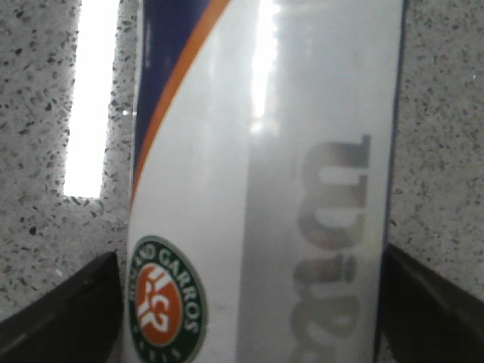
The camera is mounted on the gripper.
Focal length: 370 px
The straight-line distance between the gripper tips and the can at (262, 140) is 0.059 meters.
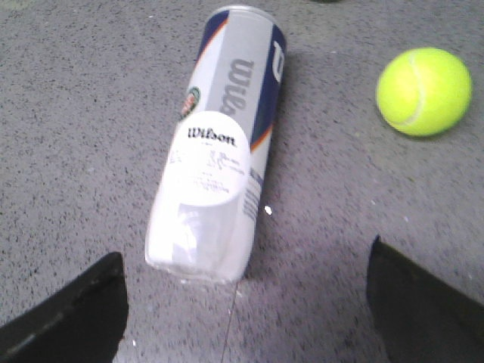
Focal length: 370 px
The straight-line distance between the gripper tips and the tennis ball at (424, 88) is 0.226 meters.
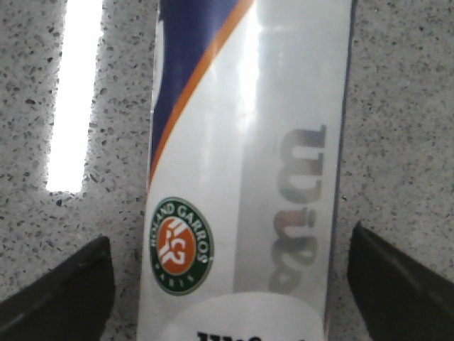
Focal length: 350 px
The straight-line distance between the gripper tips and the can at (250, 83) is 0.057 meters.
